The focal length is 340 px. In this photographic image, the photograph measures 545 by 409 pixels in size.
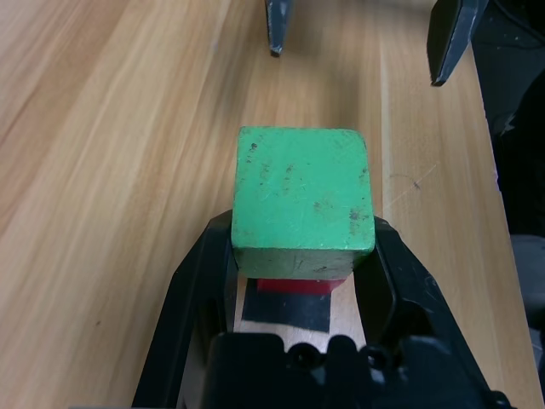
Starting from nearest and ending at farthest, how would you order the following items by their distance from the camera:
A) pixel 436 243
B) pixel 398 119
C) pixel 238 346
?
pixel 238 346 < pixel 436 243 < pixel 398 119

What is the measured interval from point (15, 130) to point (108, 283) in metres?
0.126

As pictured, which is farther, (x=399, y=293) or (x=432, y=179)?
(x=432, y=179)

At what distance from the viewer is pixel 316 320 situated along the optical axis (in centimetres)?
18.8

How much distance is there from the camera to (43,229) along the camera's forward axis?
19.2 centimetres

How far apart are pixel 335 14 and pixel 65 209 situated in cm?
28.6

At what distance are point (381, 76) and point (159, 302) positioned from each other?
0.248m

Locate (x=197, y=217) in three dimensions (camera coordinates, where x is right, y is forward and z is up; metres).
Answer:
(-0.046, 0.207, -0.007)

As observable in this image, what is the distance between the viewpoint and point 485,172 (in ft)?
0.827

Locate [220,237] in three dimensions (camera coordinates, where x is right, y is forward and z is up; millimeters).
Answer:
(-15, 96, -9)

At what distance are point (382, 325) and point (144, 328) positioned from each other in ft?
0.441

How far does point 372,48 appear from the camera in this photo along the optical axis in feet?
0.989

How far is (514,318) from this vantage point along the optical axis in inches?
7.96

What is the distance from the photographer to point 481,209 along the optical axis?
23.6 cm

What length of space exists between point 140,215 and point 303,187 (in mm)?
139

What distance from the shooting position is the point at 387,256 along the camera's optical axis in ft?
0.296

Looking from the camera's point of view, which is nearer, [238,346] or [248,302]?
[238,346]

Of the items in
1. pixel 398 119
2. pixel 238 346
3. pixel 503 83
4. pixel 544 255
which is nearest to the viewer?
pixel 238 346

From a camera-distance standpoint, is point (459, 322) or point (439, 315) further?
point (459, 322)

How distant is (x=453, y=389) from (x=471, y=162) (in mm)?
240

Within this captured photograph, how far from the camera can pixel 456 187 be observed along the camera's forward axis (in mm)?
242

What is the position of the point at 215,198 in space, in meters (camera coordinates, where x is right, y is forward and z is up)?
(-0.036, 0.215, 0.006)

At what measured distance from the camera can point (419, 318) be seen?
0.077 metres
